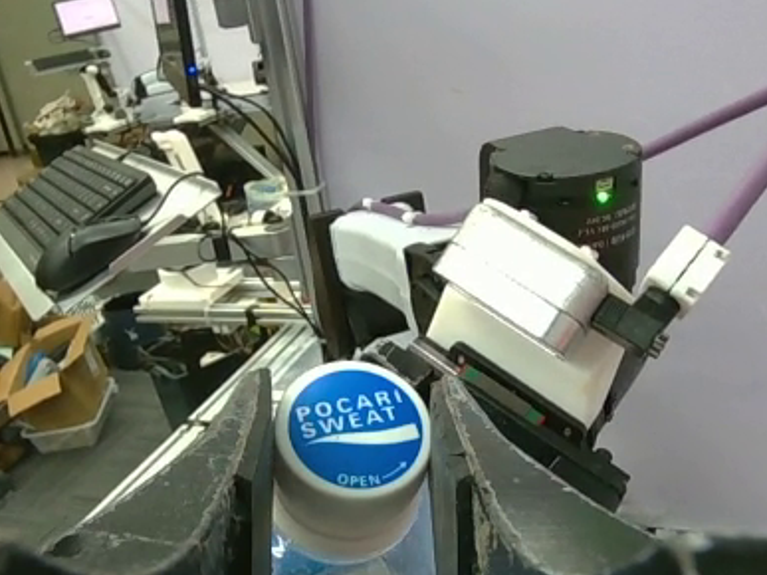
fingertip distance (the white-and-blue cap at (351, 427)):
1.3 centimetres
